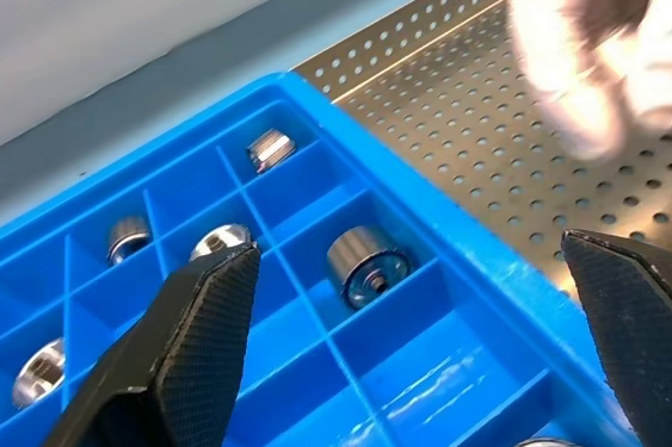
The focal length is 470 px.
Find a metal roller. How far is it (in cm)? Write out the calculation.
Position in the image: (367, 261)
Endpoints: (336, 282), (393, 242)
Size in the image = √((393 − 336)² + (282 − 242)²) = 70 px
Physical size ≈ 2.9 cm
Depth = focal length × physical size ÷ size in the image = 470 × 2.9 ÷ 70 = 19.5 cm
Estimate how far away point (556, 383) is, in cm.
14.0
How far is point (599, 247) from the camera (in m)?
0.090
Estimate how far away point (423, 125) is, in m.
0.322
